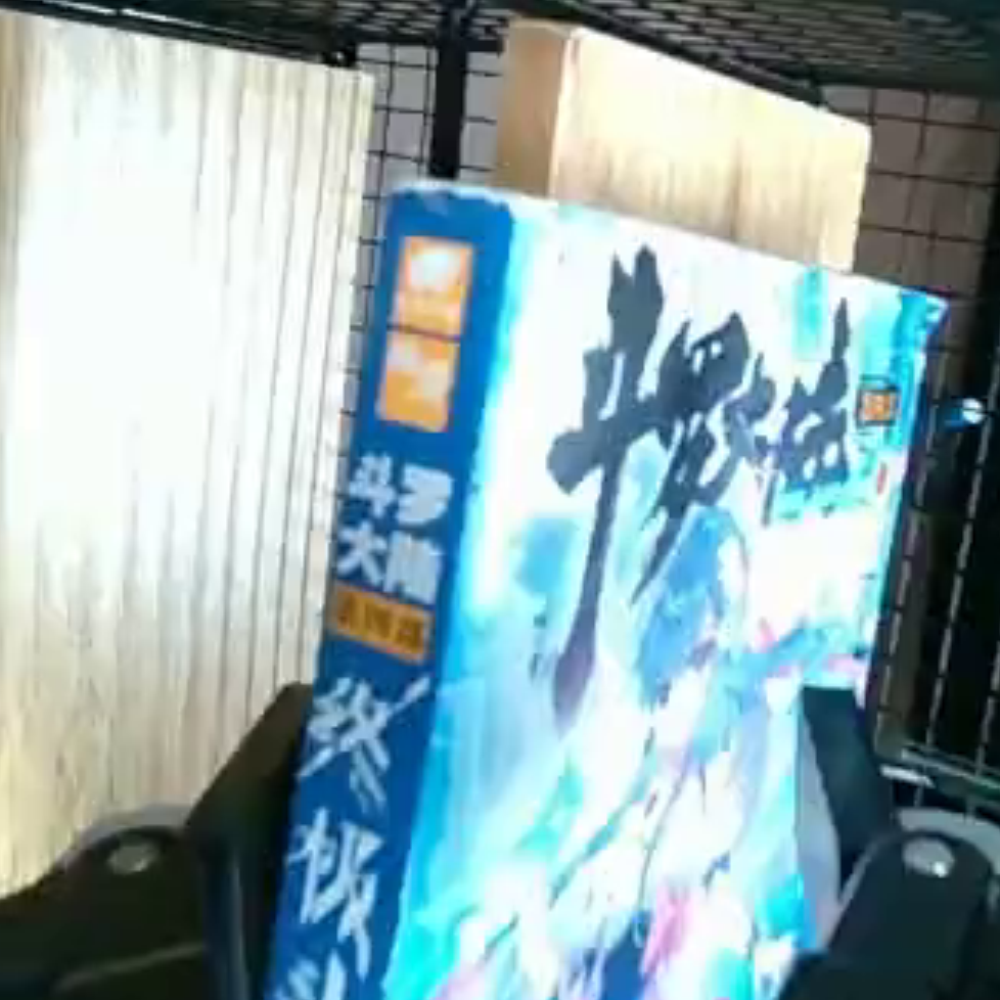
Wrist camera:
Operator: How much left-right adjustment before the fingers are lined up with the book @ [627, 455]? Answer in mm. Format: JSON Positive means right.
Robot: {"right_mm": 7}
